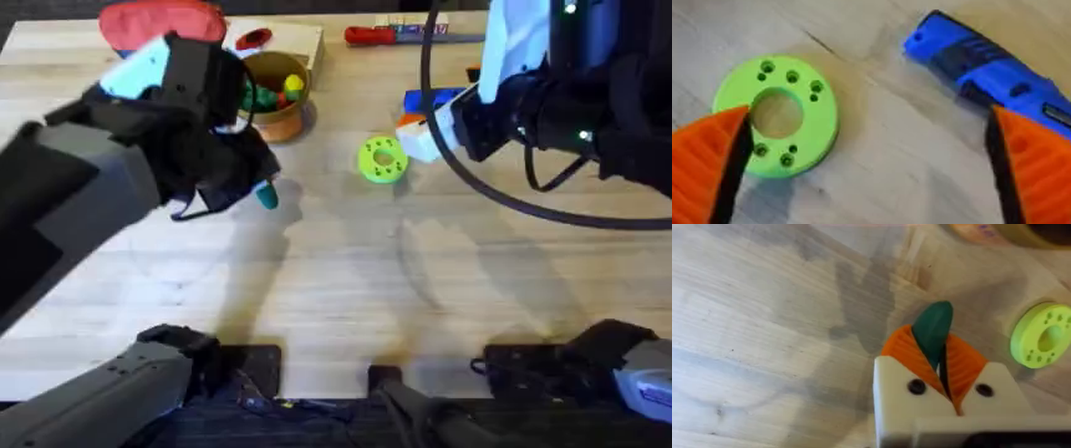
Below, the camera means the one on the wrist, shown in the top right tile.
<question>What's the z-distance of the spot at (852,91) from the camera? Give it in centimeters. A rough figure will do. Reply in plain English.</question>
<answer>The distance between the lens and the spot at (852,91) is 38 centimeters.</answer>
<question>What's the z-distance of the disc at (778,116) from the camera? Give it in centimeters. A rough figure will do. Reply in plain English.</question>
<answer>The distance between the lens and the disc at (778,116) is 36 centimeters.</answer>
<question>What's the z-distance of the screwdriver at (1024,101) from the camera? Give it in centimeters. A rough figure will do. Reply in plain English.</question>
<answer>The distance between the lens and the screwdriver at (1024,101) is 35 centimeters.</answer>
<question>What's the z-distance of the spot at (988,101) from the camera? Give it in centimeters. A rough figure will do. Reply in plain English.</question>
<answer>The distance between the lens and the spot at (988,101) is 37 centimeters.</answer>
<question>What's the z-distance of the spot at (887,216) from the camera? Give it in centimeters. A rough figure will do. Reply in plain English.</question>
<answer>The distance between the lens and the spot at (887,216) is 37 centimeters.</answer>
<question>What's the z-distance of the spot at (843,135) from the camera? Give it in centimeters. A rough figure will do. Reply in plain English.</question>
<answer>The distance between the lens and the spot at (843,135) is 37 centimeters.</answer>
